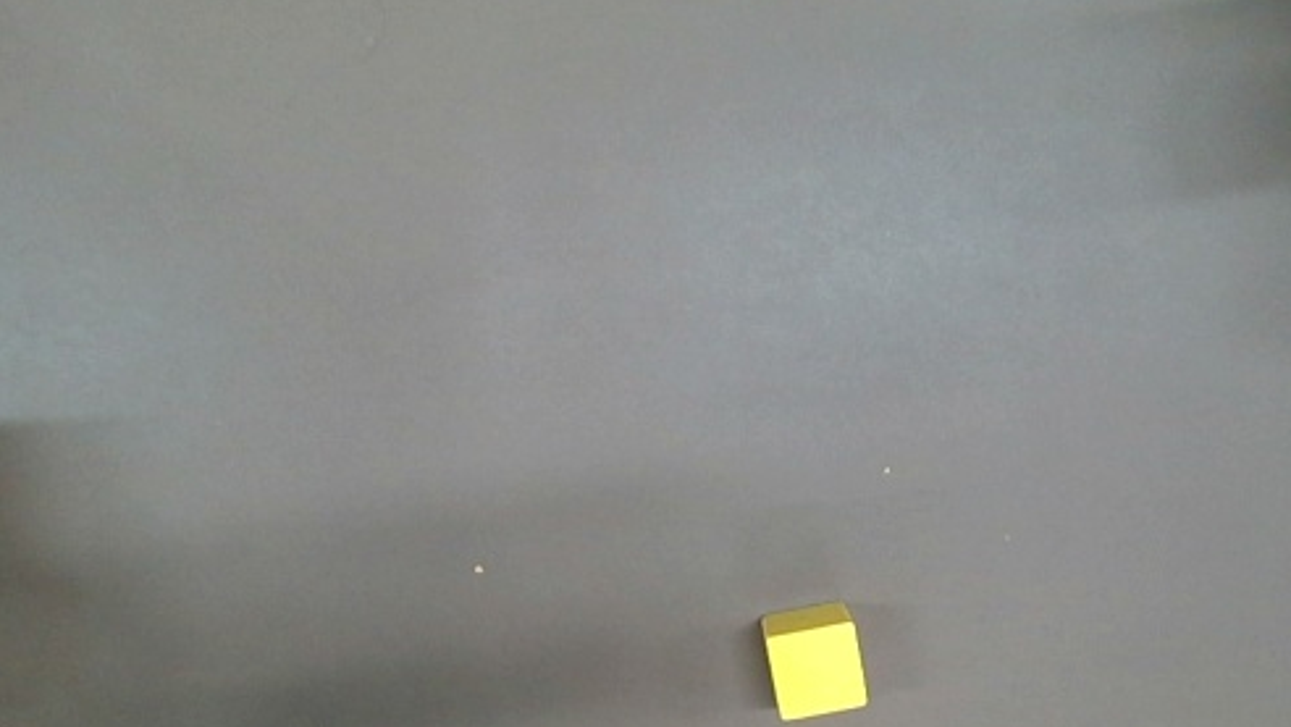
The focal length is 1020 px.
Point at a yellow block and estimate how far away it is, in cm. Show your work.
Pixel: (809, 641)
Edge pixels: (805, 610), (824, 713)
Span in the image = √((824 - 805)² + (713 - 610)²) = 105 px
Real span ≈ 5.8 cm
Distance = focal length · real span / span in the image = 1020 · 5.8 / 105 = 56.3 cm
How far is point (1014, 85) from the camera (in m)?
0.557
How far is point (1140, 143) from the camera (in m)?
0.562
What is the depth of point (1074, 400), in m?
0.586
